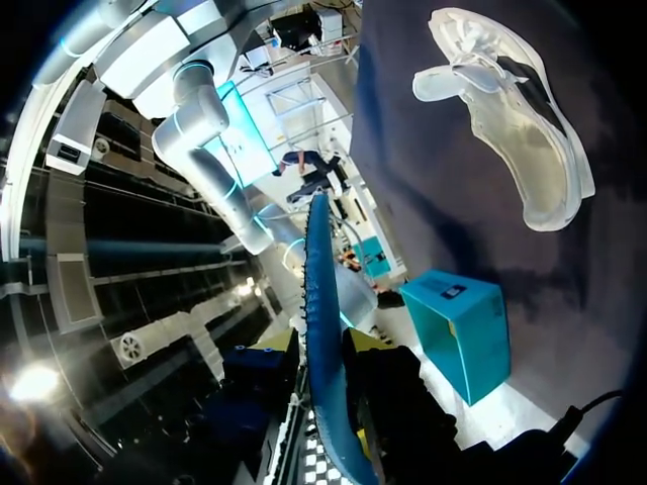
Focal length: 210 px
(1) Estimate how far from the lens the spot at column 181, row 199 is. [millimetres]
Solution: 5135 mm
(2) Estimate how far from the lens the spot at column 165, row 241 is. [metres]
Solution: 4.13 m
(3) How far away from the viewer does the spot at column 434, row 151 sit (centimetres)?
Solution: 38 cm
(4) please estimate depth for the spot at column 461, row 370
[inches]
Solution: 18 in
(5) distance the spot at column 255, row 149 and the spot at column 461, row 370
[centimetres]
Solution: 207 cm
